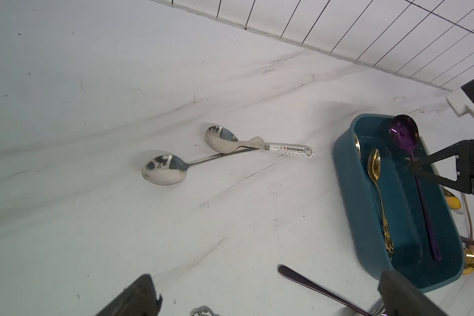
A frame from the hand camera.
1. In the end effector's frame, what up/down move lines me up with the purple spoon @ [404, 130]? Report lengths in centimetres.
You'd move 5.1cm down.
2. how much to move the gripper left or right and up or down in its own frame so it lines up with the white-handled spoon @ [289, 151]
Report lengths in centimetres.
Move 4.0cm right and 7.4cm down.
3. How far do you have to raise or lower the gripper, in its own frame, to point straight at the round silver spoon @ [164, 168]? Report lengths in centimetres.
Shift 5.0cm down.
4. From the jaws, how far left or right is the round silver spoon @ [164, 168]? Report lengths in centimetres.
Probably 11.6cm left.
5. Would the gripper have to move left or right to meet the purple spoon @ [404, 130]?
Right, as far as I can tell.
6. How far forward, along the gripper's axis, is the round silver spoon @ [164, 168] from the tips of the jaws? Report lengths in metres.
Approximately 0.169m.
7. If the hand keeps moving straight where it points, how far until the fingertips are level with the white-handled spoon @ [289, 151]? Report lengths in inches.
Around 10.2in to go.
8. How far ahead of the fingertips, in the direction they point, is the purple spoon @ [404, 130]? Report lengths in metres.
0.281m from the fingertips.
